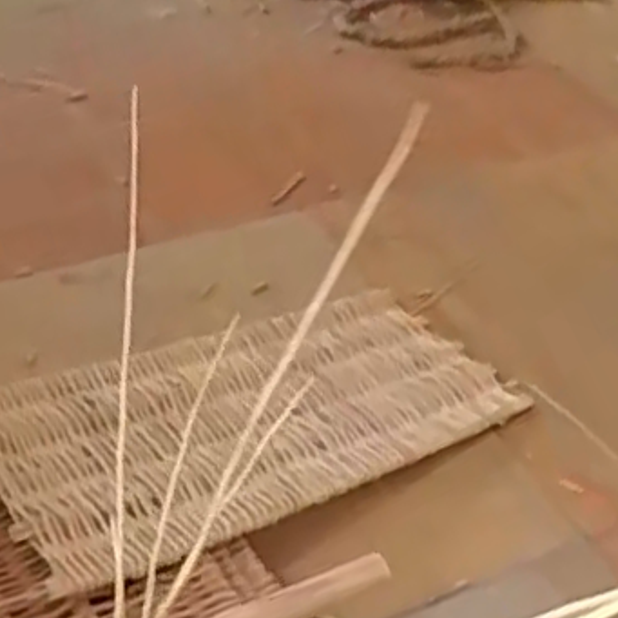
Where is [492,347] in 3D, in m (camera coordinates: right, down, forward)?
(0.202, 0.041, 1.213)

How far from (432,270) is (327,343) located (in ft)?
0.59

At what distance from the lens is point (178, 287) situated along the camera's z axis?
4.187ft

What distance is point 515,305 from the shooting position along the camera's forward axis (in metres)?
1.25

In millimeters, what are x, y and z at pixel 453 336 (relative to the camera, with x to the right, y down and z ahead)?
(161, 30, 1217)

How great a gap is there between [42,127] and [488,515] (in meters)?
0.85

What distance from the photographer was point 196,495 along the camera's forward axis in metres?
0.94

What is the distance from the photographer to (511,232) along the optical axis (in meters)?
1.33

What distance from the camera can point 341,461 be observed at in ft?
3.34

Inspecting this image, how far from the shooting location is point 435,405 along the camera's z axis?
1.13 metres

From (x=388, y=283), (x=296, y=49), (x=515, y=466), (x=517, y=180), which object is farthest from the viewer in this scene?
(x=296, y=49)

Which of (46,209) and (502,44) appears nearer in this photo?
(46,209)

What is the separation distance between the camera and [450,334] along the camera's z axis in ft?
4.00

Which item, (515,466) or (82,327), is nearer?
(515,466)

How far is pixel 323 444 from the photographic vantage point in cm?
103.1

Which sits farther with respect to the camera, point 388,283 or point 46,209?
point 46,209

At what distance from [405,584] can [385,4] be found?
43.44 inches

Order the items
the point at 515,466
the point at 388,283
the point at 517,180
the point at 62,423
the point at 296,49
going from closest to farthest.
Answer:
the point at 62,423, the point at 515,466, the point at 388,283, the point at 517,180, the point at 296,49

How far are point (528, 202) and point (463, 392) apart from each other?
0.34 m

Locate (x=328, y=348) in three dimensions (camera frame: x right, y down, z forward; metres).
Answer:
(0.021, 0.042, 1.153)

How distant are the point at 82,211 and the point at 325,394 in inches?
20.02

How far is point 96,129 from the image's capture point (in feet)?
5.02

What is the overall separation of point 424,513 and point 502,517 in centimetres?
8.6
